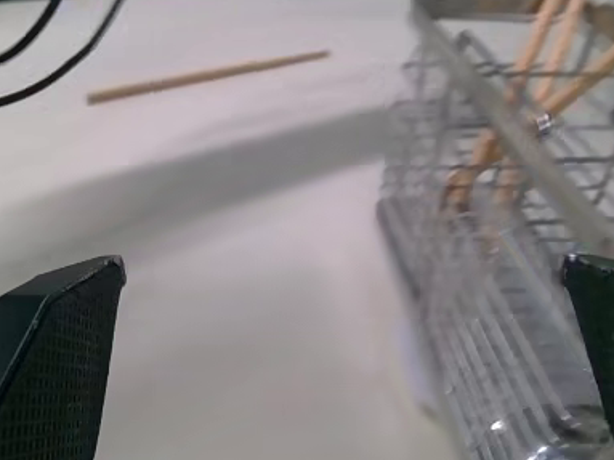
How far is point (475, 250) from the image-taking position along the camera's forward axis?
0.245m

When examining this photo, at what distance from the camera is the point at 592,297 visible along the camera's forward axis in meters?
0.097

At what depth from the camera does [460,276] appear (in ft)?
0.862

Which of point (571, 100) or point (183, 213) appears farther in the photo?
point (183, 213)

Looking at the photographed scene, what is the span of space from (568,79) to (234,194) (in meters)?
0.211

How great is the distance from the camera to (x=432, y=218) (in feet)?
0.977

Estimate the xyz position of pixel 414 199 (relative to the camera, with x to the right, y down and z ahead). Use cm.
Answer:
(5.6, -1.6, 34.0)

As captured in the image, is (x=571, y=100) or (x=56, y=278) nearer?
(x=56, y=278)

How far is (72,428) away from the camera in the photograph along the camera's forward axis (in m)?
0.074

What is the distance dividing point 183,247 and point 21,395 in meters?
0.308

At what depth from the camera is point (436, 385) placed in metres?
0.291

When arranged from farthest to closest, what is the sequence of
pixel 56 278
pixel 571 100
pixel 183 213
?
1. pixel 183 213
2. pixel 571 100
3. pixel 56 278

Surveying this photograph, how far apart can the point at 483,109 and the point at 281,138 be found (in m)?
0.258

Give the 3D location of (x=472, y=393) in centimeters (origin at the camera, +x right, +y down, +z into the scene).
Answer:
(6.6, 6.6, 26.0)

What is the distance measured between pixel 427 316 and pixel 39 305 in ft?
0.841

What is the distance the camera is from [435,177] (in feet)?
0.956

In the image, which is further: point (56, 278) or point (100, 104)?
point (100, 104)

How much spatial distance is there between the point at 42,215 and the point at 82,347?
330mm

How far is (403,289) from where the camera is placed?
0.348m

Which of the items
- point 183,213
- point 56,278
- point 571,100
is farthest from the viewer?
point 183,213

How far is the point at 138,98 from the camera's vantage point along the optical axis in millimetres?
510

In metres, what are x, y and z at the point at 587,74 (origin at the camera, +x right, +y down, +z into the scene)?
(0.108, -0.060, 0.256)

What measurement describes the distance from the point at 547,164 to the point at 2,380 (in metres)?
0.172
